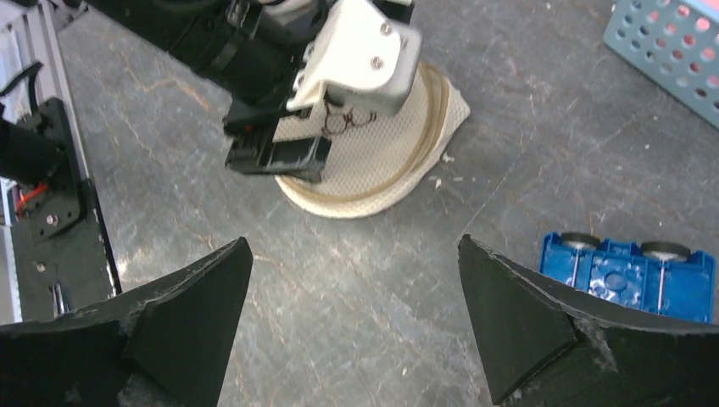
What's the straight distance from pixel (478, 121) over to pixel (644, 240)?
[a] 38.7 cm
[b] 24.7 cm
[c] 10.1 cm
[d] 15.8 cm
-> d
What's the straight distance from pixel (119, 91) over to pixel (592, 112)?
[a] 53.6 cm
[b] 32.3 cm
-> a
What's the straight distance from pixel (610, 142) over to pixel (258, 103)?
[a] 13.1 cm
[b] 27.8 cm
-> b
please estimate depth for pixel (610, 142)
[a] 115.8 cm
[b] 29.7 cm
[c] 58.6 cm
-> b
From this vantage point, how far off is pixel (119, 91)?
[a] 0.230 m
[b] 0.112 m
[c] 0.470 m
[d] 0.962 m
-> c
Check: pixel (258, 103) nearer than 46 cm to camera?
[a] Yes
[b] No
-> a
